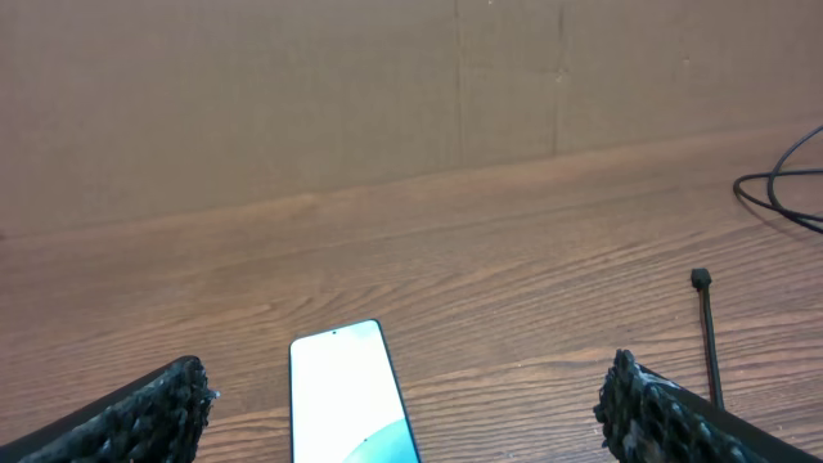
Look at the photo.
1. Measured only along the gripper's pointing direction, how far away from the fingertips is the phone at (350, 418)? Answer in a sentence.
Moving straight along its axis, the tool tip reaches the level of the phone at (350, 418) after 118 mm.
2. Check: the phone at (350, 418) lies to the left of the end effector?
Yes
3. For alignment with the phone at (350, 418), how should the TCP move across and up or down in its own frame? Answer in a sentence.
The in-plane displacement from the gripper axis to the phone at (350, 418) amounts to 40 mm to the left and 155 mm down.
